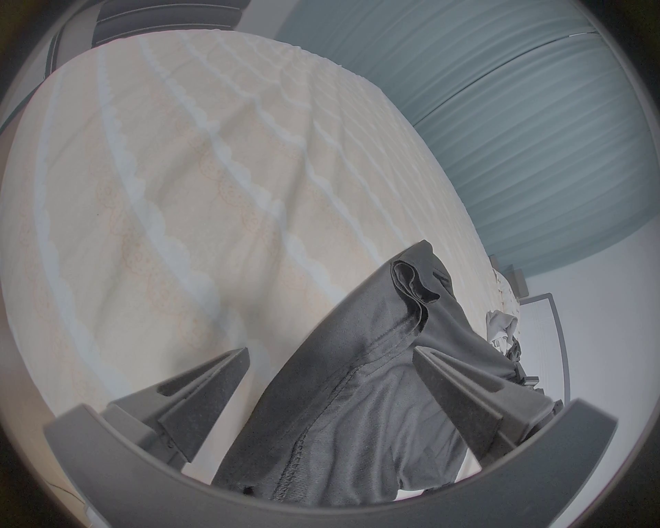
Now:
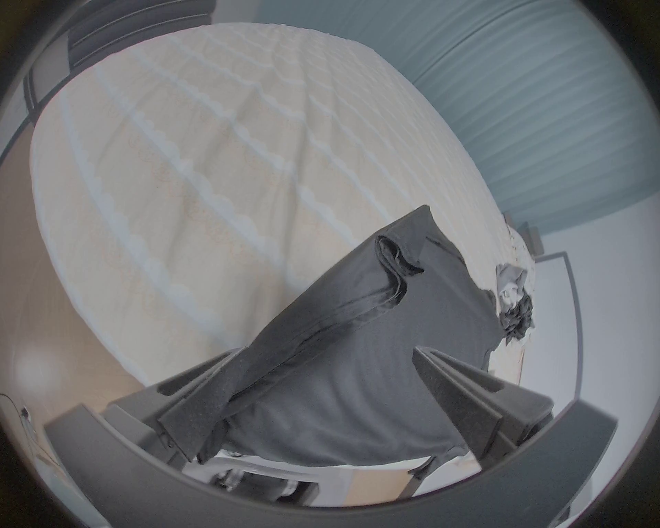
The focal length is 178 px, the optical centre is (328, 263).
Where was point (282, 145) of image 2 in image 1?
[271, 175]
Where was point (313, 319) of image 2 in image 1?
[291, 425]
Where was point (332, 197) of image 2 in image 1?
[328, 252]
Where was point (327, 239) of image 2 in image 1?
[317, 311]
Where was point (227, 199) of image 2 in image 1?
[182, 246]
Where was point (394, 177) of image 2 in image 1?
[398, 226]
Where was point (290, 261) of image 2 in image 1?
[263, 345]
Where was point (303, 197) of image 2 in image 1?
[290, 251]
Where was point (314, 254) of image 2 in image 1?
[297, 334]
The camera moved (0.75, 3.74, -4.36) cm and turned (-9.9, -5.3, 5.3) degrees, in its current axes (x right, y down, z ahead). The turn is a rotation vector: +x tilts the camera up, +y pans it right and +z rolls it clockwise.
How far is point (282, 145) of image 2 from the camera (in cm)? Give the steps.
In image 1: (271, 175)
Lens distortion: too large to triangulate
Depth ≈ 17.4 cm
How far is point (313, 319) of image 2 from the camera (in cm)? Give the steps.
In image 1: (291, 425)
Lens distortion: too large to triangulate
Depth ≈ 14.6 cm
